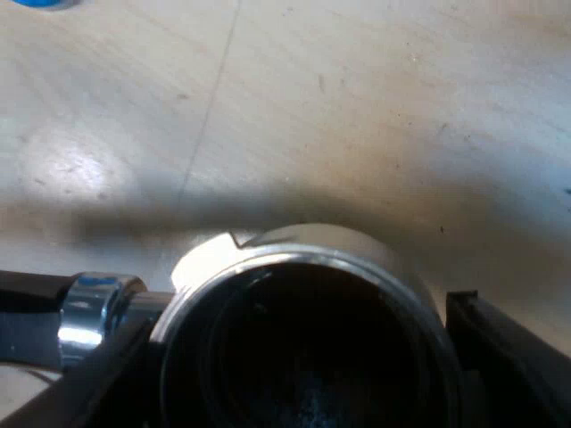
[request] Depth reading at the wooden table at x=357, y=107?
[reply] 21.4 cm
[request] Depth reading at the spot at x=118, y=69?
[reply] 22.6 cm
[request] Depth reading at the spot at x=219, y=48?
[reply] 21.8 cm
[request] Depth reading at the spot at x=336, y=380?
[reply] 13.2 cm
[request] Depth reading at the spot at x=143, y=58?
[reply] 22.4 cm
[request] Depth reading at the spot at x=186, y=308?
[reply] 9.8 cm
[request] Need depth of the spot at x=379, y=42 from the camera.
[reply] 20.9 cm
